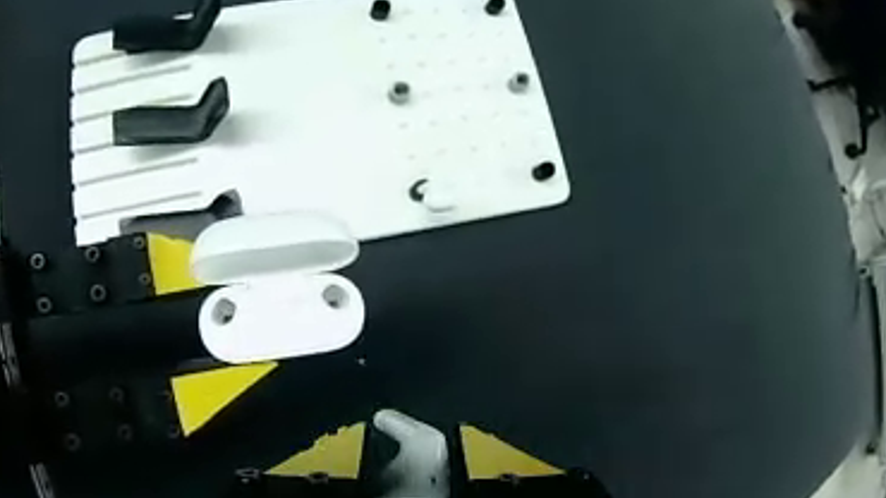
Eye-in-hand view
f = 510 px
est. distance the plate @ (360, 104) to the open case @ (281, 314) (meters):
0.18
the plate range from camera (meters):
0.29
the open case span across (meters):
0.04
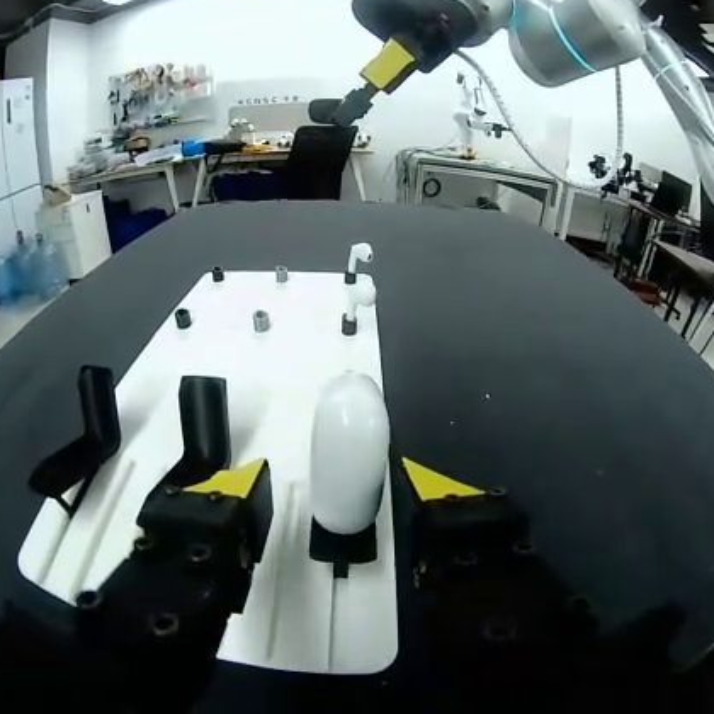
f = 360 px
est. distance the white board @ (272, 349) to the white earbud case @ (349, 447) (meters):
0.14
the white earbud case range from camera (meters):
0.09
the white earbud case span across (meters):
0.02
